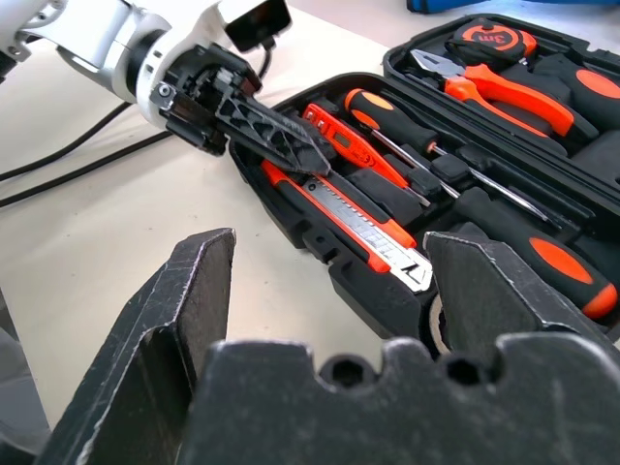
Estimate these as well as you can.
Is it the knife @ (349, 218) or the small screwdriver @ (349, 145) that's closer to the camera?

knife

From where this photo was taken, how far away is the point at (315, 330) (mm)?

188

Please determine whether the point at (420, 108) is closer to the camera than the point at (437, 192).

no

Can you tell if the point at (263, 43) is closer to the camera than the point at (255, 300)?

no

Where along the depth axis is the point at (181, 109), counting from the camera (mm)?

215

